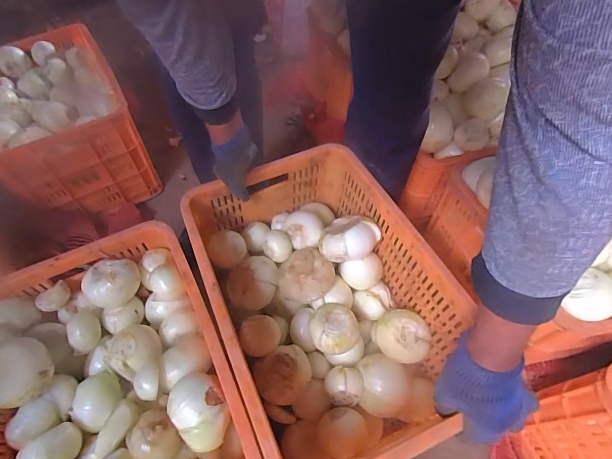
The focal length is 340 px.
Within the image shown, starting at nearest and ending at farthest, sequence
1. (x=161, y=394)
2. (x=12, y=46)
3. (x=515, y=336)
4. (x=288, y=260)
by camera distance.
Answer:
(x=515, y=336)
(x=161, y=394)
(x=288, y=260)
(x=12, y=46)

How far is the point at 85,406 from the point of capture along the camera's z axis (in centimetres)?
47.2

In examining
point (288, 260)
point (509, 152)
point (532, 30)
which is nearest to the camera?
point (532, 30)

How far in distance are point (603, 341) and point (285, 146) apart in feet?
3.072

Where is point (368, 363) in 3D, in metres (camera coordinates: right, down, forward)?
(0.109, 0.246, 0.641)

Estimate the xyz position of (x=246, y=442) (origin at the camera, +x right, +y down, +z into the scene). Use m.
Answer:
(-0.077, 0.267, 0.421)

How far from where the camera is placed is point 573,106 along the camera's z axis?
0.248 meters

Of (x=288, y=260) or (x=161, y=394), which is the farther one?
(x=288, y=260)

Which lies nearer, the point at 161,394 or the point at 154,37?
the point at 154,37

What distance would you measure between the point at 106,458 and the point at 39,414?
140 millimetres

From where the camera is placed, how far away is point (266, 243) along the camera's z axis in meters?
0.724

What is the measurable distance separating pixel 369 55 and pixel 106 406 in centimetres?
67.4

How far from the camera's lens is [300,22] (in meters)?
1.419

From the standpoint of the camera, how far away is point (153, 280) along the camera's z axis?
548 millimetres

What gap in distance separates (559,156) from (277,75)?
1066 millimetres

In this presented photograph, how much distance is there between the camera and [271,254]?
0.728 m

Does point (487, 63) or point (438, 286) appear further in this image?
point (487, 63)

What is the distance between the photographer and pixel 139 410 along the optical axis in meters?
0.459

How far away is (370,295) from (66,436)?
1.800ft

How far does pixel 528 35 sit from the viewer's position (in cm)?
24.1

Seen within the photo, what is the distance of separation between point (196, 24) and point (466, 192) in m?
0.546

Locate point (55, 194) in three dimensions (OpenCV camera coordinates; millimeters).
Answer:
(-672, -92, 854)

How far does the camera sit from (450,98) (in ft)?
2.555
